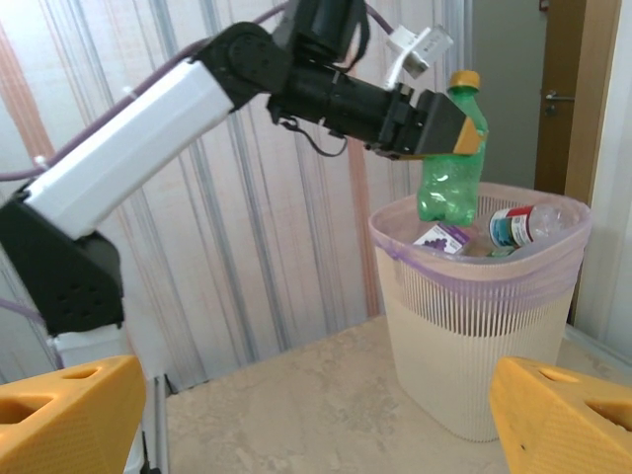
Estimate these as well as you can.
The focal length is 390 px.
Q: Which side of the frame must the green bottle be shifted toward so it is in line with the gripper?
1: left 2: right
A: 1: left
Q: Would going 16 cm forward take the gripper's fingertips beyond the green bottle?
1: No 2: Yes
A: 1: No
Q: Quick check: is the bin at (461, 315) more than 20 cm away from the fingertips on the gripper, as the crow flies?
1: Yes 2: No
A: 1: Yes
